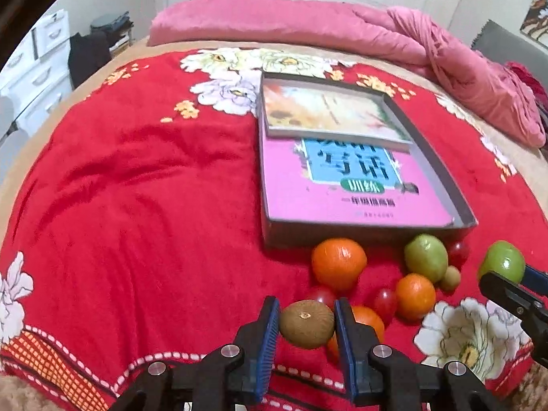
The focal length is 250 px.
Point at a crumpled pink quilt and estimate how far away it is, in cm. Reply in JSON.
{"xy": [454, 59], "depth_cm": 47.7}
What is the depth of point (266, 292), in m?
0.174
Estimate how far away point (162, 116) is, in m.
0.243
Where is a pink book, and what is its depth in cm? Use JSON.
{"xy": [314, 203], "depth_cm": 22.5}
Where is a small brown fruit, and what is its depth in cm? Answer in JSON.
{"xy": [450, 278], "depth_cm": 21.1}
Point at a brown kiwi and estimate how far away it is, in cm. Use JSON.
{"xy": [307, 324], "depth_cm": 10.6}
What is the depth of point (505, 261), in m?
0.137
